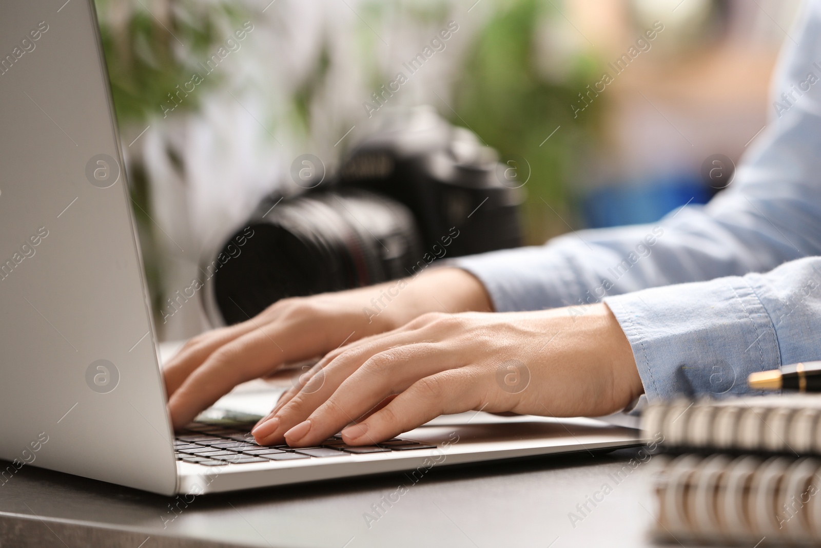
**How far into the scene is the shirt cuff at <698, 338>, counting from the camera?**
About 0.417 m.

**Quick one: depth of the laptop keyboard?**
About 0.404 m.

**Please estimate how far the shirt cuff at <698, 338> lies from the laptop keyboard at <248, 449>.**
About 0.181 m.

**I'd like the distance from the camera to the spot at pixel <515, 375>.**
About 0.421 m.

